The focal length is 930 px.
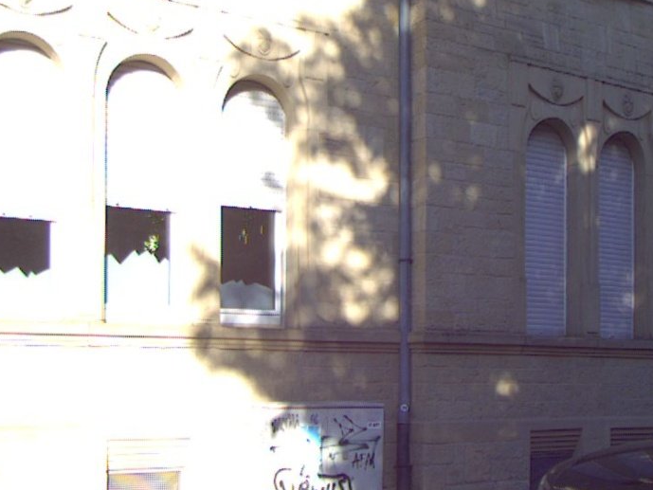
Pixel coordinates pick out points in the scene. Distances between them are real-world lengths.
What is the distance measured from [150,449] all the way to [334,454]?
1548 millimetres

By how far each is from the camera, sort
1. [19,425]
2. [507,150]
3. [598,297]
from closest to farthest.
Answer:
[19,425] → [507,150] → [598,297]

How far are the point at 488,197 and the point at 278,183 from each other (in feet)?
6.72

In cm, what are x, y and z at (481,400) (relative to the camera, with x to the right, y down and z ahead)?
(148, 142, 878)

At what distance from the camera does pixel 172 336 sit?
7487 millimetres

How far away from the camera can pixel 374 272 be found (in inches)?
339

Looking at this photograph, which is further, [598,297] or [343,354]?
[598,297]

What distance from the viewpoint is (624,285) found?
10198mm

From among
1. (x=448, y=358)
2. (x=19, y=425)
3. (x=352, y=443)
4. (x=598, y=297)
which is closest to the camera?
(x=19, y=425)

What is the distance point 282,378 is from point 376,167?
6.91 feet

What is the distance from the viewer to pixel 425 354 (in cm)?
847

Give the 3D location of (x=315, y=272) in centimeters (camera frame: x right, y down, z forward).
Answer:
(-9, 24, 830)

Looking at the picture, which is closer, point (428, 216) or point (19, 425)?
point (19, 425)

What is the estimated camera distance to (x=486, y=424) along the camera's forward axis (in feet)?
28.5

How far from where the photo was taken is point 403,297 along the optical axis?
28.3ft

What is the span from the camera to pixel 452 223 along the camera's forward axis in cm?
878

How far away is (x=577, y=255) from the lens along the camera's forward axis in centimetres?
960

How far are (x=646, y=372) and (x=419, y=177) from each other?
3.47 metres

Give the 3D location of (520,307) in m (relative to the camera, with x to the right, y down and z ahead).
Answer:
(1.91, 0.60, 9.12)

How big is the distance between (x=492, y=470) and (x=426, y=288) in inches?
71.1

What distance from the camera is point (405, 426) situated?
27.8 feet

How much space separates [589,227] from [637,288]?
96 cm

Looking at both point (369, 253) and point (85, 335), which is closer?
point (85, 335)
